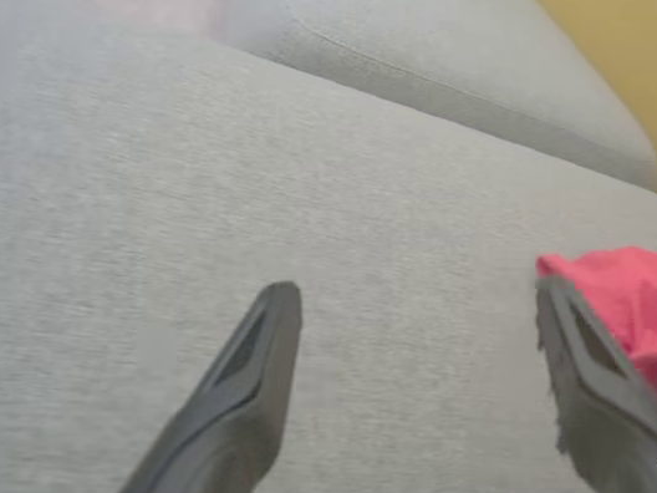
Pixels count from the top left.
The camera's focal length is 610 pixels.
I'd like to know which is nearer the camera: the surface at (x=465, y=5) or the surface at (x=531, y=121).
the surface at (x=531, y=121)
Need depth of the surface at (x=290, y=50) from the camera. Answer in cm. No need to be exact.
approx. 64 cm
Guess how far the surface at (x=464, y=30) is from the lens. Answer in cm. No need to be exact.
approx. 73 cm
